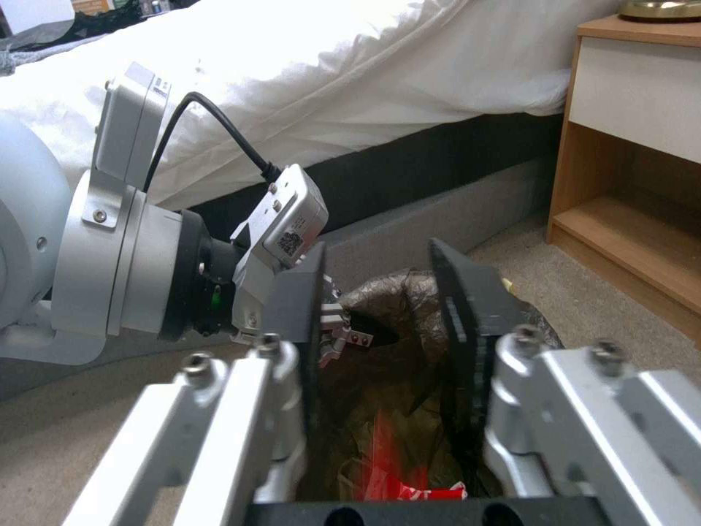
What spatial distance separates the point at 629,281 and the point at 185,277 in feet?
3.257

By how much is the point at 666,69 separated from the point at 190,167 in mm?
697

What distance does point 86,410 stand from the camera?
79.3cm

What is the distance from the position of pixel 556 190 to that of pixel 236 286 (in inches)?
38.02

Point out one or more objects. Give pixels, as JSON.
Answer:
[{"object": "red wrapper", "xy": [380, 446]}]

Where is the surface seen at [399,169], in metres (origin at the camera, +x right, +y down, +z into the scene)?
(0.106, -0.163, 0.842)

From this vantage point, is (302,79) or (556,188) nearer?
(302,79)

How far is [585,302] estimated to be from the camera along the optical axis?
87.4 centimetres

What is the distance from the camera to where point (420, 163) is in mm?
860

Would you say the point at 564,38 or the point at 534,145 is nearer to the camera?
the point at 564,38

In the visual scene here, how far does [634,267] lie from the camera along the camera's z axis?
84.1 centimetres

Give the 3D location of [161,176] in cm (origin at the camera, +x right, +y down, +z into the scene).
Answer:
(-24.5, -8.1, 44.7)

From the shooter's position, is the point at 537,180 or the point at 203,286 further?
the point at 537,180

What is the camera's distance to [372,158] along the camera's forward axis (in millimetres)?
799

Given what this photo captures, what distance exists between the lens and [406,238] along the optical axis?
3.001 feet

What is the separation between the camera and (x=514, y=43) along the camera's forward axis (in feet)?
1.937

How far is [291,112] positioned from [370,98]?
123 millimetres

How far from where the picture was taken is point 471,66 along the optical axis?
0.573 m
